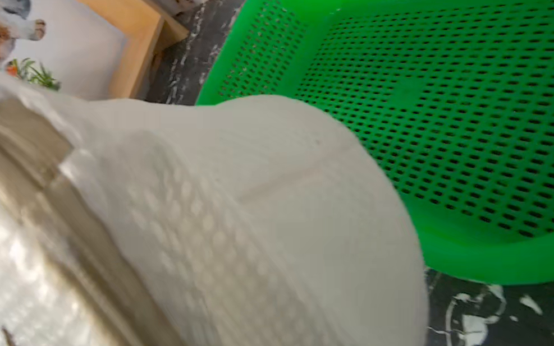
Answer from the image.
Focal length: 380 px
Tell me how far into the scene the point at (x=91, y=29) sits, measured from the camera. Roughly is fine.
0.78 m
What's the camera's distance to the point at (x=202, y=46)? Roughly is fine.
0.73 m
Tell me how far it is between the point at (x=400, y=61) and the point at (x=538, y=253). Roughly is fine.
0.25 m
